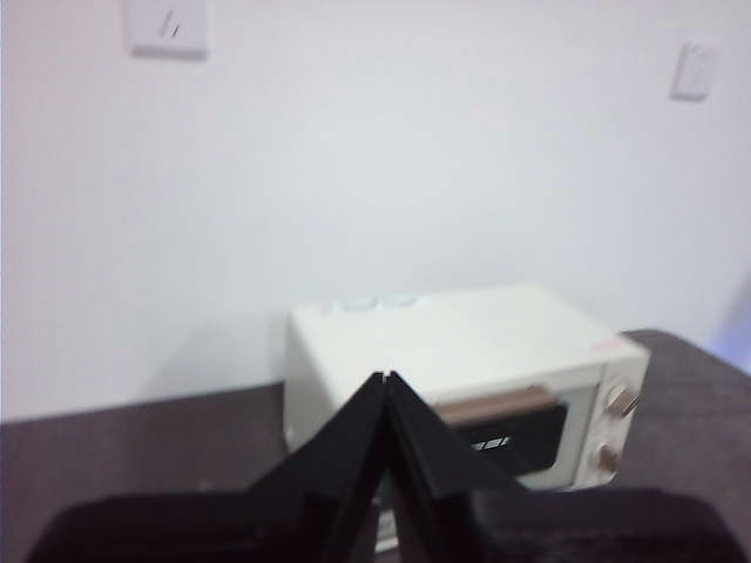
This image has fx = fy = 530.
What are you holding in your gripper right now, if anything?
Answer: Nothing, the gripper looks empty.
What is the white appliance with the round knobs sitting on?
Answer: It is sitting on a dark countertop.
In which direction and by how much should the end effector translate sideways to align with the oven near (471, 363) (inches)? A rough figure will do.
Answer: 3 right
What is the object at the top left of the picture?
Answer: It is a white, squarish plate on the wall that looks like a light switch.
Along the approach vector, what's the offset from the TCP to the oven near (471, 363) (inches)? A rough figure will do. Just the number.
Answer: 15
